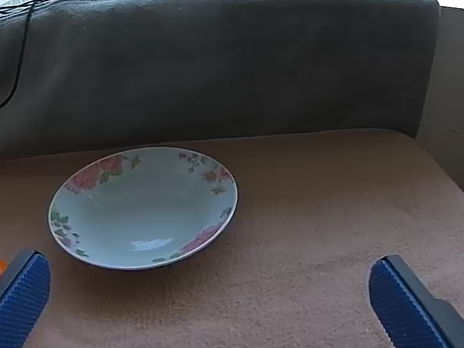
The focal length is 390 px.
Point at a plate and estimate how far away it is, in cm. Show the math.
Pixel: (149, 206)
Endpoints: (48, 224), (236, 193)
Size in the image = sqrt((236 - 48)^2 + (224 - 193)^2) = 191 px
Physical size ≈ 17.7 cm
Depth = focal length * physical size / size in the image = 390 * 17.7 / 191 = 36.1 cm
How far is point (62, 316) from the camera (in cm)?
27.0
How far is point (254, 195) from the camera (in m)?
0.392
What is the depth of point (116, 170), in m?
0.415
